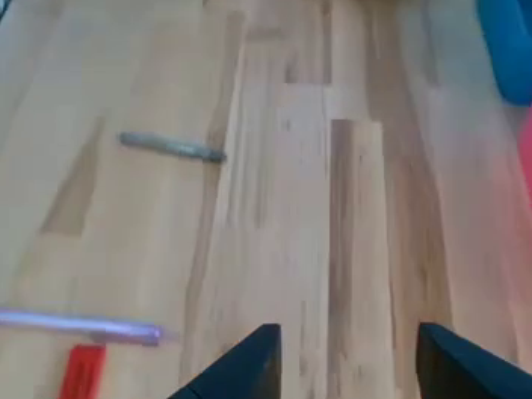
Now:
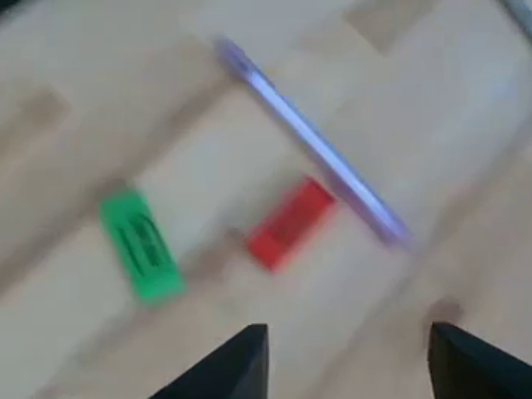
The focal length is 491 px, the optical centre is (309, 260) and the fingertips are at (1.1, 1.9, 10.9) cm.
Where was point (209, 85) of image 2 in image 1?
out of view
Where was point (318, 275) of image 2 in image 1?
out of view
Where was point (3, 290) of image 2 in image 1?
out of view
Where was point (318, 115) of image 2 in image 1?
[58, 303]
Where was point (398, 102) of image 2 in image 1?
[108, 255]
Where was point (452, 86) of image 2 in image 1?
[139, 218]
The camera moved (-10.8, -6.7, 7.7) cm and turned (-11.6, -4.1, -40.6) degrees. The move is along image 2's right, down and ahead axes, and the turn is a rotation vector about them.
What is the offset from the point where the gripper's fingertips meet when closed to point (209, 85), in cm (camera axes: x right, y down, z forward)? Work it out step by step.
Same point in image 1: out of view, so can't triangulate
Estimated depth ≈ 23.8 cm
Right of the camera = (x − centre x) × depth ÷ focal length = (209 − 309) × 23.8 ÷ 491 = -4.8 cm
Down from the camera = (y − centre y) × depth ÷ focal length = (85 − 260) × 23.8 ÷ 491 = -8.5 cm
From the fingertips = (right, down, depth) − fingertips = (-4.8, -8.5, 23.8) − (1.1, 1.9, 10.9) = (-5.9, -10.4, 12.9) cm
Between the fingers? no
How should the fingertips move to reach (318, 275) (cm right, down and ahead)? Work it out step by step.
Same point in image 1: out of view, so can't triangulate
Estimated depth ≈ 23.7 cm
Right of the camera = (x − centre x) × depth ÷ focal length = (318 − 309) × 23.7 ÷ 491 = 0.4 cm
Down from the camera = (y − centre y) × depth ÷ focal length = (275 − 260) × 23.7 ÷ 491 = 0.7 cm
From the fingertips = (right, down, depth) − fingertips = (0.4, 0.7, 23.7) − (1.1, 1.9, 10.9) = (-0.7, -1.2, 12.8) cm
Between the fingers? no
